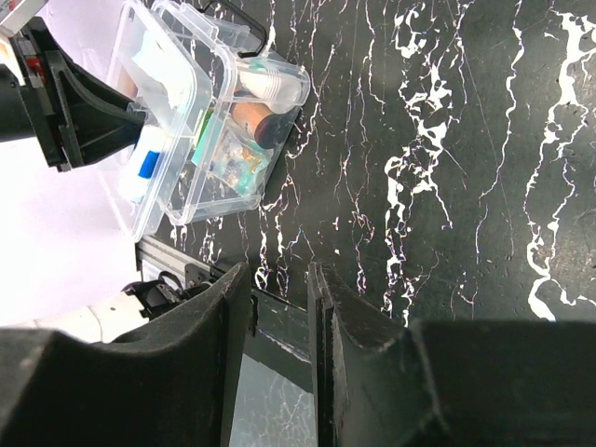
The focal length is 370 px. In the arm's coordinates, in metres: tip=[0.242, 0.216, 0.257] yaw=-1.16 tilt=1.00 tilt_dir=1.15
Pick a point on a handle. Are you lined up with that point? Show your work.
Handle: at (259, 30)
Spot straight below the gripper: (482, 207)
Error right in the image: about -0.279 m
Error up in the image: about 0.193 m
Image right, in the arm's axes = (cos(yaw), sin(yaw)) = (cos(-1.16), sin(-1.16)) = (0.399, -0.917)
Image up, in the arm's axes = (-sin(yaw), cos(yaw)) = (0.917, 0.399)
Move = error right * image right + error up * image up = -0.279 * (0.399, -0.917) + 0.193 * (0.917, 0.399) = (0.066, 0.333) m
New position = tip + move = (0.242, 0.216) + (0.066, 0.333) = (0.308, 0.549) m
Length of the move = sqrt(0.066^2 + 0.333^2) = 0.339 m
Lined up (within 0.02 m)? 0.339 >= 0.02, so no
